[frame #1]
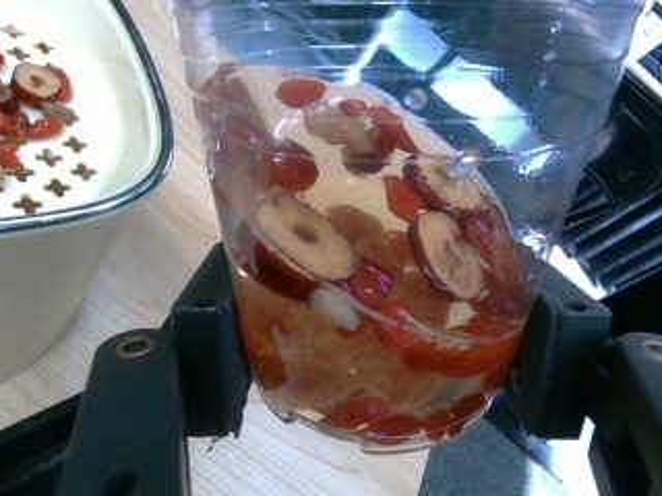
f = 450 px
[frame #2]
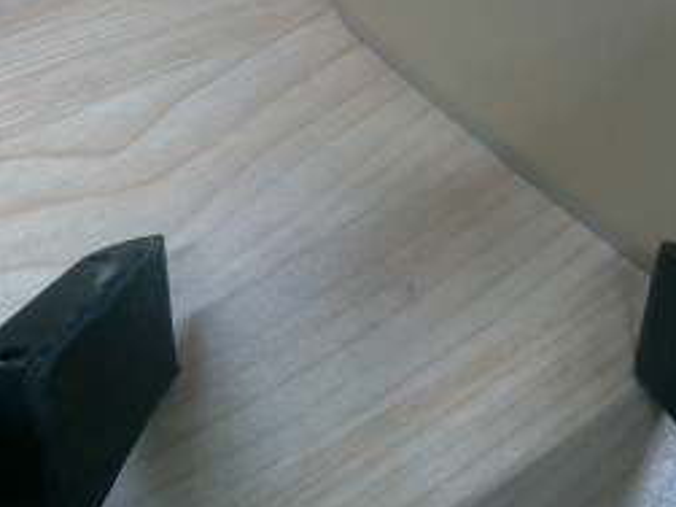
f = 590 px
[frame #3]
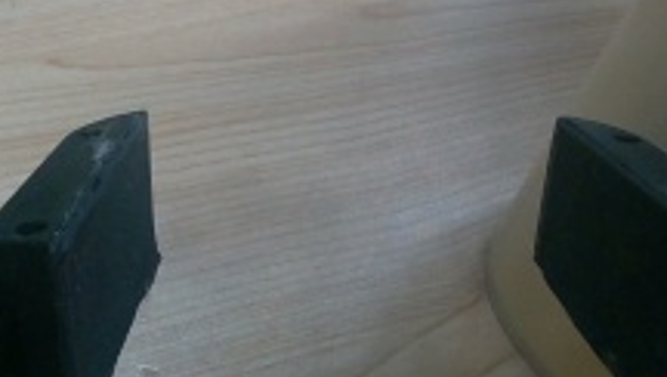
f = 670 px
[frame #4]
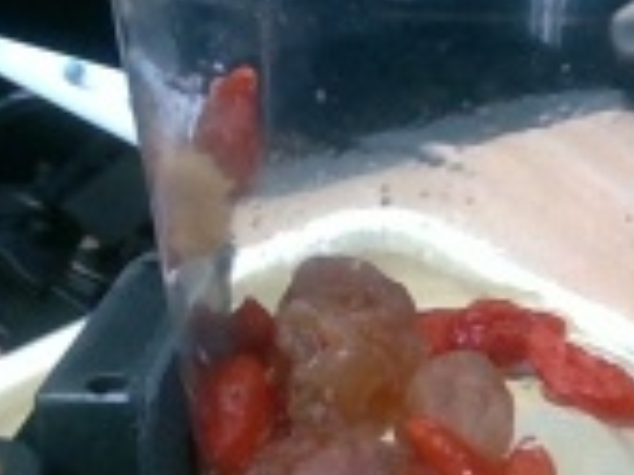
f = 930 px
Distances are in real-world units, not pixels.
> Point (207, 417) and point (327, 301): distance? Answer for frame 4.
About 0.7 inches.
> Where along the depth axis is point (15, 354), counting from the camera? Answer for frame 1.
Approximately 6.9 inches.
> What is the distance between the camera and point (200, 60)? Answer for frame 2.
About 5.2 inches.
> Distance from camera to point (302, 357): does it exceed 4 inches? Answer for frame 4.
No
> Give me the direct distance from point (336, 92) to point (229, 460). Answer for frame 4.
Approximately 1.3 inches.
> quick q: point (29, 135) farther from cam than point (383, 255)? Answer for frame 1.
Yes
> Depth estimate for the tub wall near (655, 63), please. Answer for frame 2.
About 3.3 inches from the camera.
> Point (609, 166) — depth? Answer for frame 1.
Somewhere near 30.0 inches.
